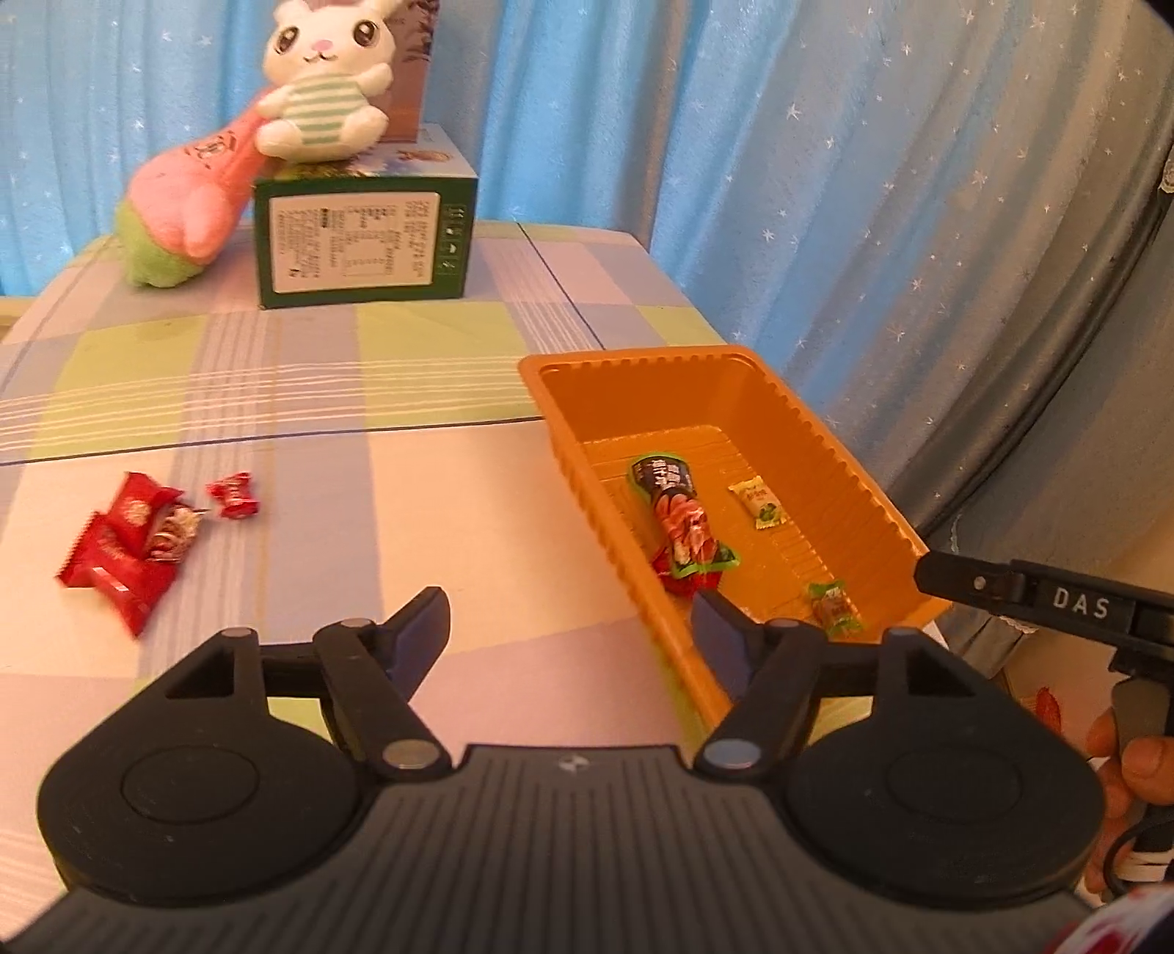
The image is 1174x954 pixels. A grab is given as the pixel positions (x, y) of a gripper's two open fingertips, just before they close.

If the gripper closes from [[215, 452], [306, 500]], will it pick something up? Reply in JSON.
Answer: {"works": false, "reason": "slips"}

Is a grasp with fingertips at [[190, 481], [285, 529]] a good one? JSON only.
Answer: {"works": true}

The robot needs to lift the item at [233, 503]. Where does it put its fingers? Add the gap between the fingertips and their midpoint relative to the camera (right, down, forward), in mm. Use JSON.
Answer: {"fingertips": [[207, 470], [268, 540]], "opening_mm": 77, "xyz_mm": [-208, 24, 293]}

